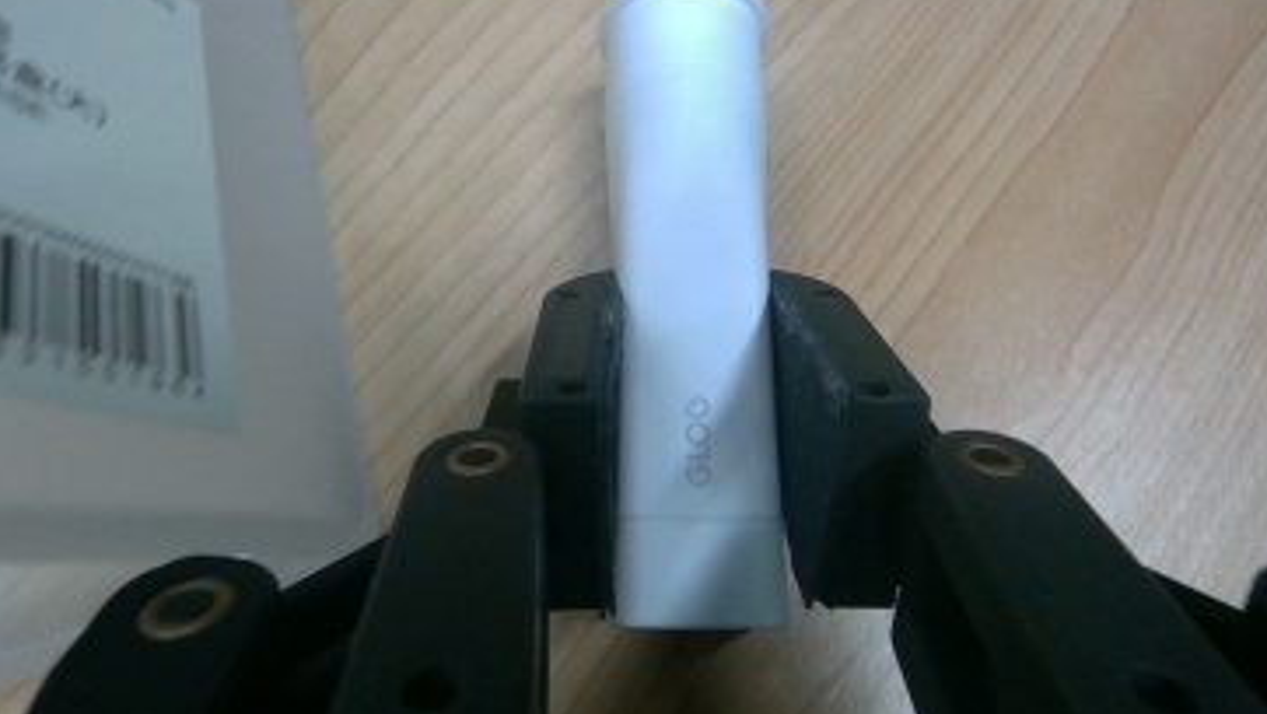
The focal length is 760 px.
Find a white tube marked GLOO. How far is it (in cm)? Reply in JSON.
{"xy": [691, 295], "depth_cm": 8.9}
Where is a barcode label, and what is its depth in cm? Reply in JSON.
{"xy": [43, 211], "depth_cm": 5.9}
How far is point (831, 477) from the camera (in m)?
0.07
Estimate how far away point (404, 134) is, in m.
0.13
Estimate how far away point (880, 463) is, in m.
0.07
